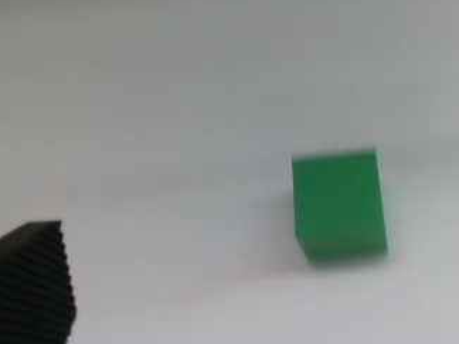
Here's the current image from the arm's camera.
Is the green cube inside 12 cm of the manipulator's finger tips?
no
